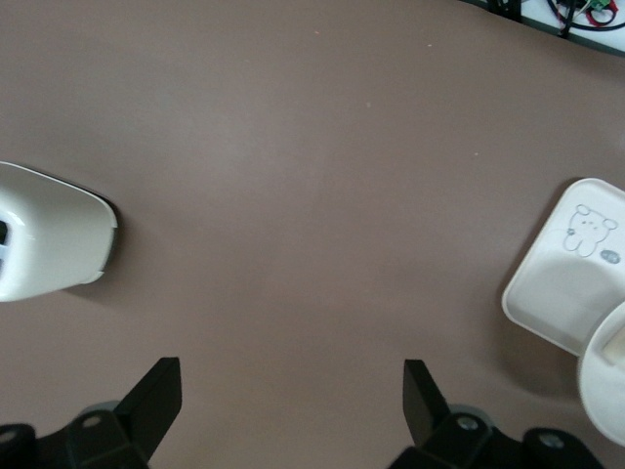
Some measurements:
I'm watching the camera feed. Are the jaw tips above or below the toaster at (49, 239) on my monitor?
below
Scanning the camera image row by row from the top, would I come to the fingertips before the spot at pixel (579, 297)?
no
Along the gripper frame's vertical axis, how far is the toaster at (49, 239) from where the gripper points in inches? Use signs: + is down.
-1.5
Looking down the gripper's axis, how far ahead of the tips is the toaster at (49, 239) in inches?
10.7
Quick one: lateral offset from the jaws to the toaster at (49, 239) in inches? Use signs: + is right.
-11.7
